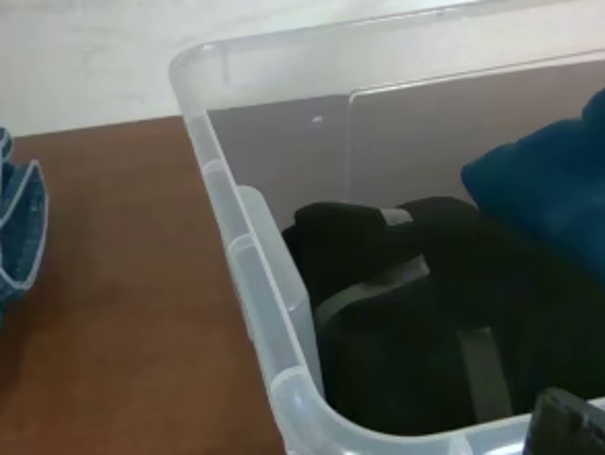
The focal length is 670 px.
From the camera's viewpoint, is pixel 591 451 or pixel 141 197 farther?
pixel 141 197

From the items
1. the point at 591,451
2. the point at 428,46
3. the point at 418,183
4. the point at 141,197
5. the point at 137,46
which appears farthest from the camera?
the point at 137,46

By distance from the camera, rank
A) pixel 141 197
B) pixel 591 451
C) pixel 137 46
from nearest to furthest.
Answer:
pixel 591 451 < pixel 141 197 < pixel 137 46

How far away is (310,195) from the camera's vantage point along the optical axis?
414mm

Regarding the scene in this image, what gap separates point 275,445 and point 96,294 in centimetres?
15.6

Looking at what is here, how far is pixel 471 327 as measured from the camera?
0.887 ft

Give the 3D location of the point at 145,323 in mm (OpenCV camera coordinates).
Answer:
(-89, 54, 373)

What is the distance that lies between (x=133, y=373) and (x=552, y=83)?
0.946 ft

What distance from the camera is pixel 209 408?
1.048 feet

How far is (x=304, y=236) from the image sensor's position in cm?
35.3

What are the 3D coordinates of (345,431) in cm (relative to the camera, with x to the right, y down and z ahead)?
(0.9, 4.4, 15.2)

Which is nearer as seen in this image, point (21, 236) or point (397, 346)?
point (397, 346)

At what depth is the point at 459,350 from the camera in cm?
26.1

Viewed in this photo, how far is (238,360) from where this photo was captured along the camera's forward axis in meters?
0.35

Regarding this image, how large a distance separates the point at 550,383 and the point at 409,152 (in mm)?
191

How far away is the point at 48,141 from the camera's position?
579 mm

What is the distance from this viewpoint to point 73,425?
31.1 cm

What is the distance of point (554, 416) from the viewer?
0.10 m

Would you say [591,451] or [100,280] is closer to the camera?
[591,451]

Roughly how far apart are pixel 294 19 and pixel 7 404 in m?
0.40

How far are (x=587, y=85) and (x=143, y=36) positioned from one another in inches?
13.74

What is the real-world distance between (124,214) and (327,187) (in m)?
0.15

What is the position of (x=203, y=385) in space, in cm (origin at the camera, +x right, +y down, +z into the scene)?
(-5.0, 7.8, 33.3)
